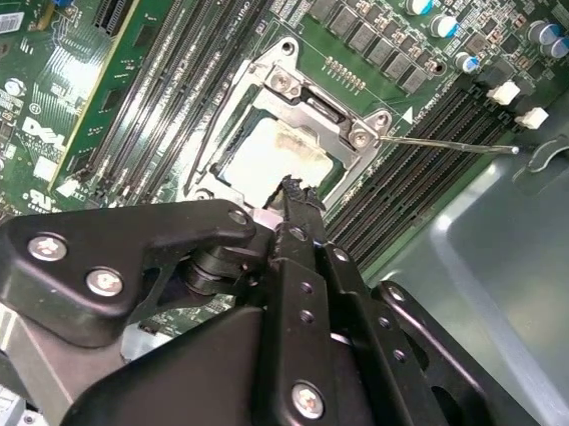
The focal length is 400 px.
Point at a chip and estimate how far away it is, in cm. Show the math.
Position in the image: (362, 39)
Edges: (355, 49), (369, 27)
Span in the image = sqrt((369 - 355)**2 + (49 - 27)**2) = 26 px
Actual span ~ 1.0 cm
Depth = focal length * actual span / span in the image = 400 * 1.0 / 26 = 15.4 cm
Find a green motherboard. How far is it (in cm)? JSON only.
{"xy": [117, 104], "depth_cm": 17.5}
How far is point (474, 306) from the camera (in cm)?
17.5
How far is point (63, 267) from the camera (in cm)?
6.7
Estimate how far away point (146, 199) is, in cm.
20.7
